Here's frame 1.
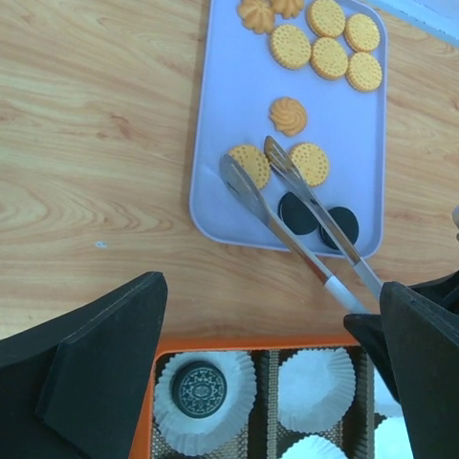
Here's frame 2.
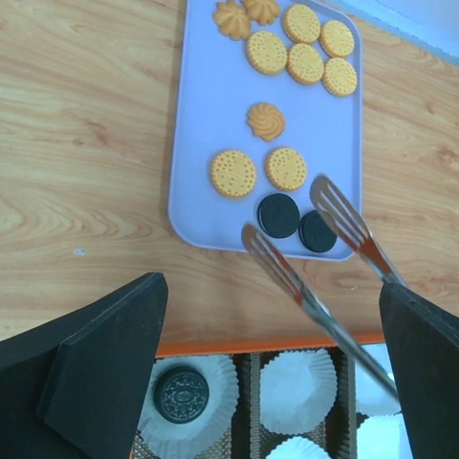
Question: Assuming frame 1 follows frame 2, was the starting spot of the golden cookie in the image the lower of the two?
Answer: Yes.

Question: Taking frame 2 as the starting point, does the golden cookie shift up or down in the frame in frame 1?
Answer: Up.

